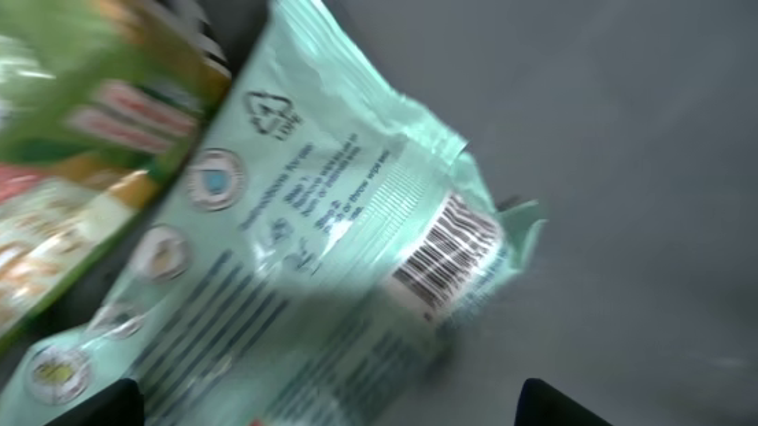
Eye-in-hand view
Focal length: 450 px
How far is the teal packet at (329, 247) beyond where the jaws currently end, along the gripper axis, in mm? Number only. 14
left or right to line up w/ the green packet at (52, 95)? left
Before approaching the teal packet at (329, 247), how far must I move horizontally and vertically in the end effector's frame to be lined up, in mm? 3 right / 31 up
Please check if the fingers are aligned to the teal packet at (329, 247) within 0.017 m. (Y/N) N
